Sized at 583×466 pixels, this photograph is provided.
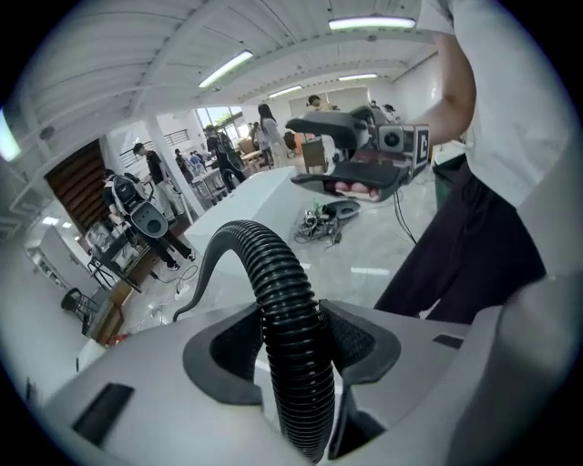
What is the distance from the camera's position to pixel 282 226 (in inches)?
57.56

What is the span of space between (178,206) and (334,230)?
3.23 meters

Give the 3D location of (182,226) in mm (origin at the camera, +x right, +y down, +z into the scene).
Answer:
(-2431, -204, 2644)

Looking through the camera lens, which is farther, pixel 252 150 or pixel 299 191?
pixel 252 150

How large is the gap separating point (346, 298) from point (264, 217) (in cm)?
91.6

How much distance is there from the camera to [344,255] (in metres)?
1.23

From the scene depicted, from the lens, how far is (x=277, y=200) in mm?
1345

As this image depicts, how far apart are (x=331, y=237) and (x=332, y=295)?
630 mm

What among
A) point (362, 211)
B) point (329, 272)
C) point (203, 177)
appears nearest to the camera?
point (329, 272)

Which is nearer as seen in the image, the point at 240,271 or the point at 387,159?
the point at 387,159

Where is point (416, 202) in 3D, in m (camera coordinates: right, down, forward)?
(1.734, -0.452, 1.485)

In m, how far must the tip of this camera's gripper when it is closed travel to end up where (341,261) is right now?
1.18

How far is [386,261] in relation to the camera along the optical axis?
105.3cm

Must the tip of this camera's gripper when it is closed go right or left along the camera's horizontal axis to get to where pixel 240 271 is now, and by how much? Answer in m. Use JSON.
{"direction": "left", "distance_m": 0.497}

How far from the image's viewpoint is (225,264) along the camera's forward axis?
1.29m

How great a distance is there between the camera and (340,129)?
0.14m

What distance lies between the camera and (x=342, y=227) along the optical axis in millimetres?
1500

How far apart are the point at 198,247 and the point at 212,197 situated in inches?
99.04

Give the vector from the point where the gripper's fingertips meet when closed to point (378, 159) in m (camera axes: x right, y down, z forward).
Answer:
(0.114, -0.158, 0.049)

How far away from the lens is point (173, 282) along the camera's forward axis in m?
1.49

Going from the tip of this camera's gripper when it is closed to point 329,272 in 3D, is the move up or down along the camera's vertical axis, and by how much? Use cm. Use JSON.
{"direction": "down", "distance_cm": 26.9}

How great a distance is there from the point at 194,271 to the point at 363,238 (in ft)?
6.74

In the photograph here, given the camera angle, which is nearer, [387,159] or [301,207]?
[387,159]

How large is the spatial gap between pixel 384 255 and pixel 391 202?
0.97 metres

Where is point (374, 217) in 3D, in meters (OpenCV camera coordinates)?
(0.999, -0.205, 1.488)

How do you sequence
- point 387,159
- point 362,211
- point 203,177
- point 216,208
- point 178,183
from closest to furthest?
1. point 387,159
2. point 216,208
3. point 362,211
4. point 178,183
5. point 203,177

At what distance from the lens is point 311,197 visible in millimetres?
2152
